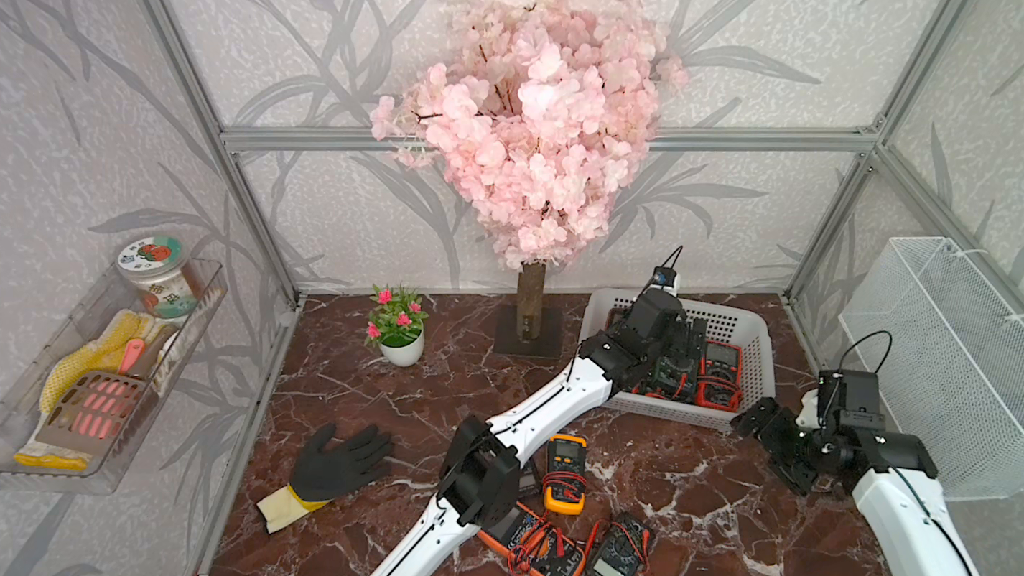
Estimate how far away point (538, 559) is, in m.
0.813
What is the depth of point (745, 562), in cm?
85.1
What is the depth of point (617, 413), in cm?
103.0
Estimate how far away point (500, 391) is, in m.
1.065
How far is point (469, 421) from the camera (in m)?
0.655
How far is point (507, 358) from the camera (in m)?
1.114
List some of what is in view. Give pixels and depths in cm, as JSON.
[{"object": "yellow ANENG multimeter", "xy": [565, 486], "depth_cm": 88.8}, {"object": "small black multimeter front", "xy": [616, 549], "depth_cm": 82.7}, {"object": "black tree base plate", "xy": [547, 348], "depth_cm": 113.2}]
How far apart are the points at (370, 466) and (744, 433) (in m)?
0.627
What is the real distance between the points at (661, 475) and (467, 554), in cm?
36.6
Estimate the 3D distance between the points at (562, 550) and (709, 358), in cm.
47.7
